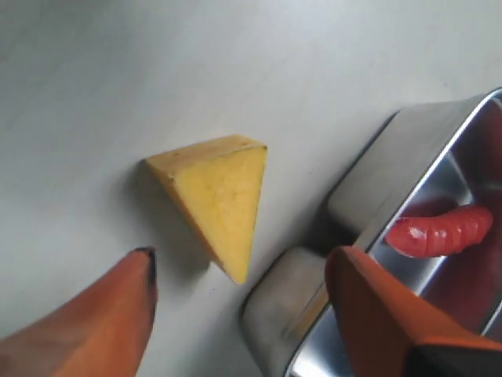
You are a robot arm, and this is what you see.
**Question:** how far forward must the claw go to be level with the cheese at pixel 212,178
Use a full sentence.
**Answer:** The gripper's remaining advance to be level with the cheese at pixel 212,178 is 5.3cm.

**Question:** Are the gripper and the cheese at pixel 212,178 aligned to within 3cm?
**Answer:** Yep.

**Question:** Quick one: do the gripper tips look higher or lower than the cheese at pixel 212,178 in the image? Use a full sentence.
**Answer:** The gripper tips are lower in the image.

